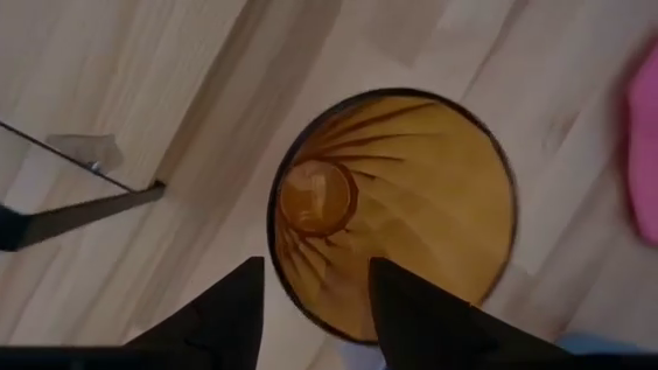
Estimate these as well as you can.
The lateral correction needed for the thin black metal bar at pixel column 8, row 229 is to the left.
